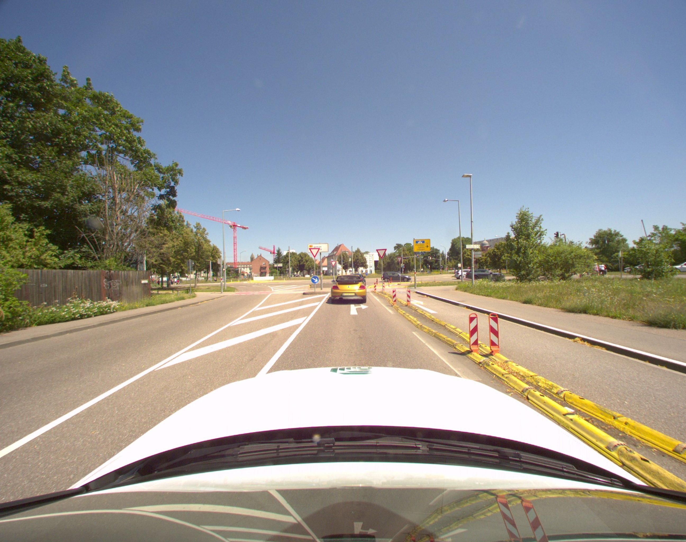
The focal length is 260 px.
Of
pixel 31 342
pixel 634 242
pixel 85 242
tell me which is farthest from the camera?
pixel 634 242

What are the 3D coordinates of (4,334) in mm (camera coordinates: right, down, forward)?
(-10106, 1897, 7545)

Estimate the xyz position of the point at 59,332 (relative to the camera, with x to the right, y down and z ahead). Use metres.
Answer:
(-8.89, 1.92, 7.91)

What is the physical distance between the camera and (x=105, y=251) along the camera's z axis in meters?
16.8

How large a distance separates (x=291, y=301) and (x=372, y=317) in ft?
23.4

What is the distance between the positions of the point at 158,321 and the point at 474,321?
425 inches

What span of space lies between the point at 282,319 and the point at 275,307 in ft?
12.0

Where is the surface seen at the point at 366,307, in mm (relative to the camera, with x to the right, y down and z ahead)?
(847, 1671, 11428)

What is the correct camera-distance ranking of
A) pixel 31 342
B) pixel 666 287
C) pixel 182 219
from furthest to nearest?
pixel 182 219 → pixel 666 287 → pixel 31 342

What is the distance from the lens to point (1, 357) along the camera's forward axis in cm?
563

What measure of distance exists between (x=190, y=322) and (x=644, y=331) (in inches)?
503

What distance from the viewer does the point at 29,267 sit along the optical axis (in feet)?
35.4

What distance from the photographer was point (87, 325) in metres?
8.99

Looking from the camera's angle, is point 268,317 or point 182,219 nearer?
point 268,317

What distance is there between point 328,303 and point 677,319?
36.1 ft

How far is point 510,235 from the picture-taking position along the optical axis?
70.0 ft

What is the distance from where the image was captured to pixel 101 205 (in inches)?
558

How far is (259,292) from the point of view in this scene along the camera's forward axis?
25.6 m

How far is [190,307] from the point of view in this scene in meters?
14.1

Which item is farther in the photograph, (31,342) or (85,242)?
(85,242)

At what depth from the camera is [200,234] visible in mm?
33298

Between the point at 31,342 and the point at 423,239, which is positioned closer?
the point at 31,342

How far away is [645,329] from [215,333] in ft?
34.0
